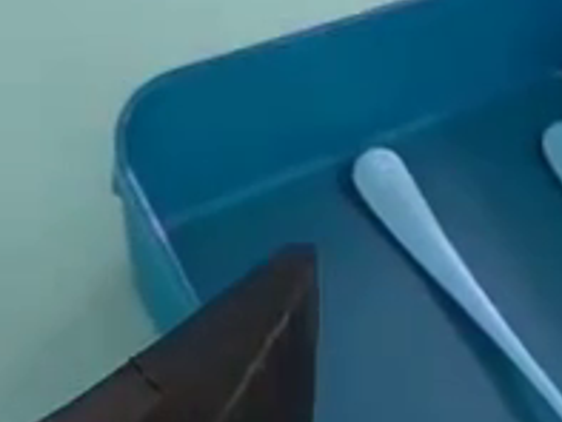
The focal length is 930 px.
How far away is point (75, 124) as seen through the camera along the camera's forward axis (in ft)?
0.879

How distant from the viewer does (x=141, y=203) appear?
0.628ft

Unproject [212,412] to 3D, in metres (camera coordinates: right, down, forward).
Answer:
(-0.005, 0.014, 0.069)

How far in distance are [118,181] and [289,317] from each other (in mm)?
119

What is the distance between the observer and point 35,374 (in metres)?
0.238

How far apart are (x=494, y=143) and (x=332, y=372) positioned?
0.093 m

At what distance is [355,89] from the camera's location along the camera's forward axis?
0.252 meters

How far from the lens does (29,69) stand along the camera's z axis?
0.272 m

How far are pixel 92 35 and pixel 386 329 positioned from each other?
122 mm

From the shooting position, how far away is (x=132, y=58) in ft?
0.921

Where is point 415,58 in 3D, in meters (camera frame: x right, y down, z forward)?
(0.038, -0.042, 0.253)

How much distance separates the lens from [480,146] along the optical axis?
0.956 ft

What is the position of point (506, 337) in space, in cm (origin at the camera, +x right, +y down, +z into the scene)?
(6.5, 3.6, 26.2)

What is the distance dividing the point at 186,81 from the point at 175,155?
0.100 feet

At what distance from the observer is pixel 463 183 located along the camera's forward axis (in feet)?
0.934

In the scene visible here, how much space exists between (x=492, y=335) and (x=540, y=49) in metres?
0.094

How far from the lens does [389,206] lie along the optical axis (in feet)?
0.896
